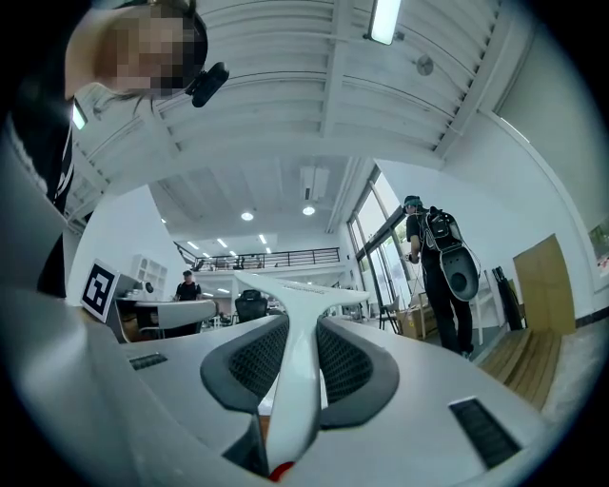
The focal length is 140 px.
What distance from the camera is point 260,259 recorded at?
7.01 m

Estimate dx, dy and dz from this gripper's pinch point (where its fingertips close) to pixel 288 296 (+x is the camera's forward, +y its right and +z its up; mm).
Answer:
(-1, -5, 11)

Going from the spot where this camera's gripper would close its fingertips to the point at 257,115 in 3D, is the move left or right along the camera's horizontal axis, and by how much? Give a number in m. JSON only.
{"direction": "left", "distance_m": 0.514}

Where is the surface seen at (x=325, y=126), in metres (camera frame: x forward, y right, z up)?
(1.273, 0.222, 1.236)

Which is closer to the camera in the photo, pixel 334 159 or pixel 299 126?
pixel 299 126

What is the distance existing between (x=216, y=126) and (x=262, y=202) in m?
5.13

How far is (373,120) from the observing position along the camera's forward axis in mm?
1341

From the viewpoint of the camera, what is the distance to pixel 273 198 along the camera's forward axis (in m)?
6.14

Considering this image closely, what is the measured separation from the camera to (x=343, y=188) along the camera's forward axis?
201.06 inches

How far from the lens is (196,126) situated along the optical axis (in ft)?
3.78

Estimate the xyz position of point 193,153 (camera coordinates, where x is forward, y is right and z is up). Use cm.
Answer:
(129.1, -132.8, 105.6)

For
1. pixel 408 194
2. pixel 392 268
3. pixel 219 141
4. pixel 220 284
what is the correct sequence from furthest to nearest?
pixel 220 284
pixel 392 268
pixel 408 194
pixel 219 141

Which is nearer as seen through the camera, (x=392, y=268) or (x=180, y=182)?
(x=392, y=268)

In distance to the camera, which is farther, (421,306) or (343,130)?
(421,306)

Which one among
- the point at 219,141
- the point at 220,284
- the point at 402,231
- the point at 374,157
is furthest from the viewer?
the point at 220,284

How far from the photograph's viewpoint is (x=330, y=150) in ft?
4.92

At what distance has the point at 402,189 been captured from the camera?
2.63 m

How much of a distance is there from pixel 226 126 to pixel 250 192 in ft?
15.52

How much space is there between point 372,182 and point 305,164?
7.933 feet

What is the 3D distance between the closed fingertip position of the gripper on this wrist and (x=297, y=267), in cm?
665.8

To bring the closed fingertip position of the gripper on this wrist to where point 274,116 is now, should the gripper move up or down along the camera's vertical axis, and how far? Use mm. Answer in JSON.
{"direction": "up", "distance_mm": 1442}

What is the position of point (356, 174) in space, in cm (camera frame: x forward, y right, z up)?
(445.2, 174.4, 229.5)

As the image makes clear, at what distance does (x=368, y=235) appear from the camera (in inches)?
195.22

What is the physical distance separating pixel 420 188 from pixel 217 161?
10.760 ft

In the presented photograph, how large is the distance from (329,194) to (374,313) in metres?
5.20

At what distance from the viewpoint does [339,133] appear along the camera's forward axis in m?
1.42

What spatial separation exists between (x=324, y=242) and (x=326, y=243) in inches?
6.23
